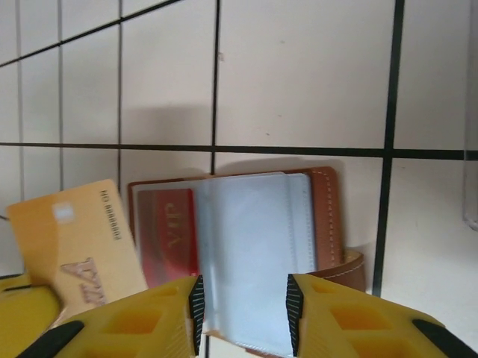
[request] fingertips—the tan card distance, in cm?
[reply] 9.4 cm
